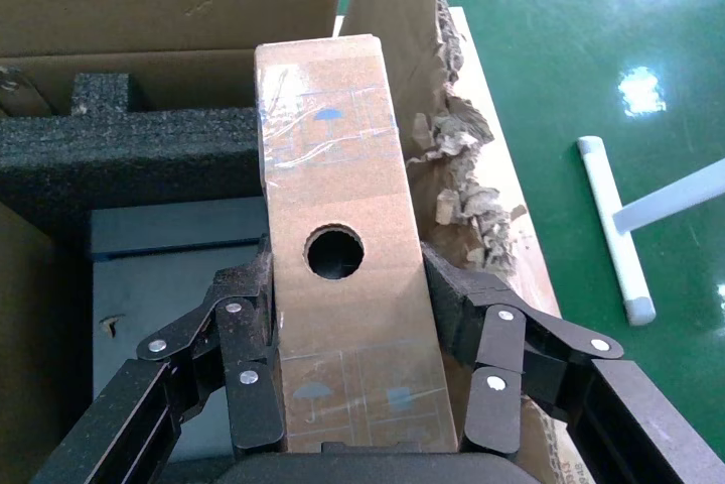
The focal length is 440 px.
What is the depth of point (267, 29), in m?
0.336
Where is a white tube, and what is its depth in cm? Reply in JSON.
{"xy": [620, 246], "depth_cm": 114.4}
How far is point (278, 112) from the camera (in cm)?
16.2
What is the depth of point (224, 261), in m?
0.410
